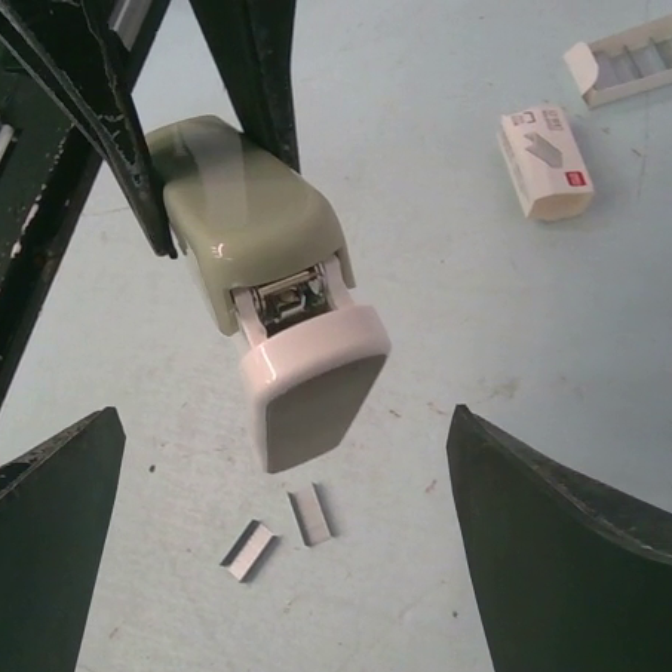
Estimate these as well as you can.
will need to grip the small labelled box @ (552, 178), how wide is it
Give it in cm.
Answer:
approx. 3.3 cm
How far into the scene is the small labelled box @ (552, 178), counting from the camera? Give it in cm.
Answer:
approx. 29.6 cm
how long is the thing, the small labelled box @ (552, 178)
Give it in cm.
Answer:
approx. 5.7 cm
